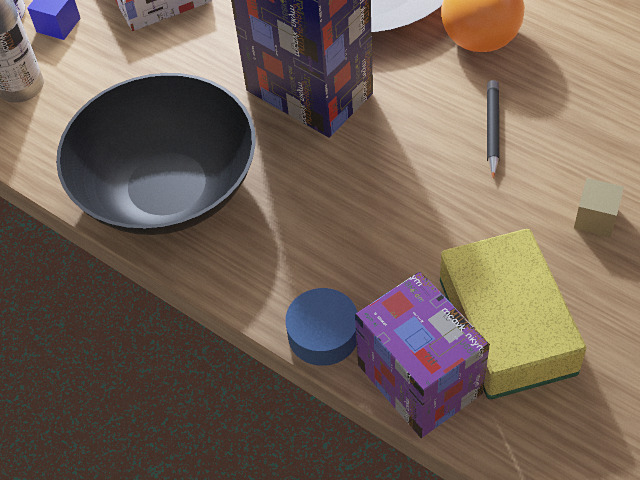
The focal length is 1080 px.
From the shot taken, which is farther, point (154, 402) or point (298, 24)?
point (154, 402)

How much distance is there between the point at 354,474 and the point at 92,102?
809 mm

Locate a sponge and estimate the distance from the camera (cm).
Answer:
[513, 311], 78.2 cm

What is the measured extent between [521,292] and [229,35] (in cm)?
39.9

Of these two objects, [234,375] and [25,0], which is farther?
[234,375]

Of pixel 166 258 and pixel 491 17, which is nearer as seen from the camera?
pixel 166 258

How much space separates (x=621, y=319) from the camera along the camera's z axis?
81.9cm

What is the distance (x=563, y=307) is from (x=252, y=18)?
342 millimetres

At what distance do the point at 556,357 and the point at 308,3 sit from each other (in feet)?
1.051

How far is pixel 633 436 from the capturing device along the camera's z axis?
2.511 feet

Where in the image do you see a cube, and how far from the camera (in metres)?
[598, 207], 0.843 metres

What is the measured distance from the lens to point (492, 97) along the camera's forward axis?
3.082 ft

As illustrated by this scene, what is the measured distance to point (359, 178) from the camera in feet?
2.988

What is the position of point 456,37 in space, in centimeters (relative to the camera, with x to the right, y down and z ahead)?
(12.1, -18.0, 95.8)

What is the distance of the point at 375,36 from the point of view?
1004 mm

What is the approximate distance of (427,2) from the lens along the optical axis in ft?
3.293

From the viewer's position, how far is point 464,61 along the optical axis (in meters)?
0.980

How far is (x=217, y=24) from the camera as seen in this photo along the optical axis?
1026 mm

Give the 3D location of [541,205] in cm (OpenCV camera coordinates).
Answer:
(18.2, -2.8, 88.4)
